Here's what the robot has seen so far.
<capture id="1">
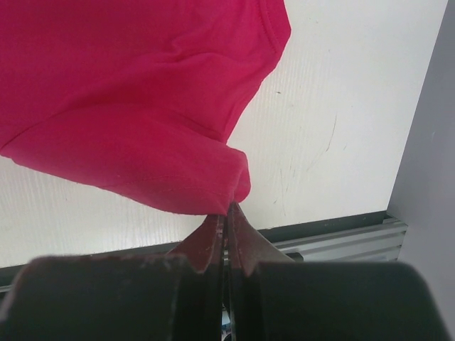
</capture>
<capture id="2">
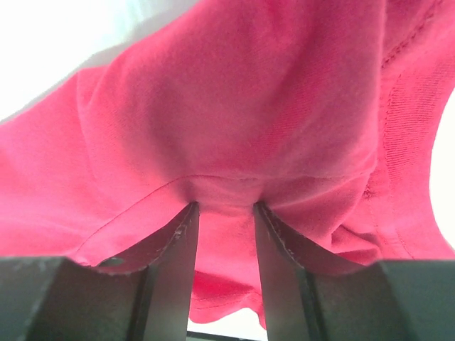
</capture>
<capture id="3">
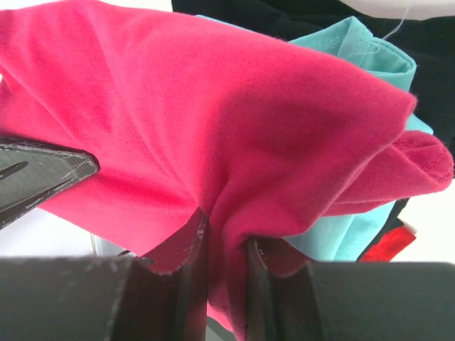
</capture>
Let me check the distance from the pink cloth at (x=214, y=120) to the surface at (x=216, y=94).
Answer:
0.010 meters
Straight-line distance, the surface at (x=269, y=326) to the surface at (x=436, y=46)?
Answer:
0.183 meters
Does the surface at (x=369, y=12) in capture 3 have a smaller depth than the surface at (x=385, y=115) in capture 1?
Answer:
yes
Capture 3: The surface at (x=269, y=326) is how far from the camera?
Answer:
0.057 meters
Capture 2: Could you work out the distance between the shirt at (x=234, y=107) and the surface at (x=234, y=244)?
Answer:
0.088 meters
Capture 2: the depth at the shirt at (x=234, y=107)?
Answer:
0.109 meters
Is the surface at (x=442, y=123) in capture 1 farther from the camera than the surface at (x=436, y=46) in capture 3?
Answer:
yes
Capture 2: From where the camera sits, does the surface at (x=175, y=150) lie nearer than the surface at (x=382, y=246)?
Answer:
yes
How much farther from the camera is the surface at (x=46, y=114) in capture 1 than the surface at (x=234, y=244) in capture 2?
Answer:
0.064 meters
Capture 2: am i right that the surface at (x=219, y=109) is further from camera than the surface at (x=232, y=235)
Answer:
no
